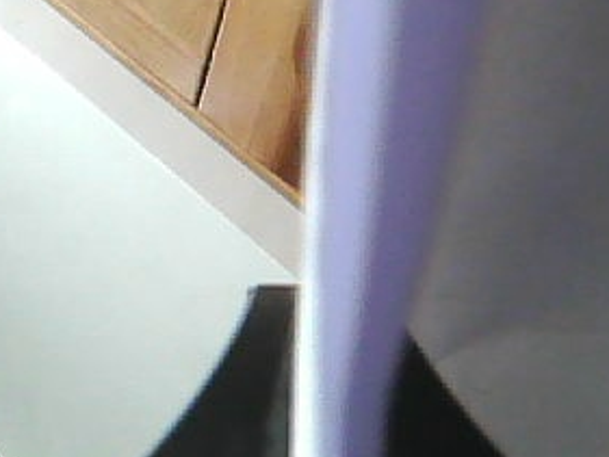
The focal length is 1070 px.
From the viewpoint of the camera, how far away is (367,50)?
0.25 meters

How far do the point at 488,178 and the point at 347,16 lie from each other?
211mm

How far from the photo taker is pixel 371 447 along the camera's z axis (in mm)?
85

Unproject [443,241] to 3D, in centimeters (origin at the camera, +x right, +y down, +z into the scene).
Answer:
(5.1, 0.5, 40.4)

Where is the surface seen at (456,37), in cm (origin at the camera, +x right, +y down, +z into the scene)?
(4.8, -6.1, 33.6)

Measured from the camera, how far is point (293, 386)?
9.5 cm

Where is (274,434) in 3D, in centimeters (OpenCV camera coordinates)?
(-0.2, 1.6, 8.7)

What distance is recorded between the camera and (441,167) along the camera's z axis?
0.39m

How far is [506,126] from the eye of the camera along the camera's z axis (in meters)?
0.39

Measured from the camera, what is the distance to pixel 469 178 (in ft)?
1.31

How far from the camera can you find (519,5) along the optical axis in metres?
0.36

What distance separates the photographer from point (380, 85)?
23.1cm

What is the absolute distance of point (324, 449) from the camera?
0.11 m
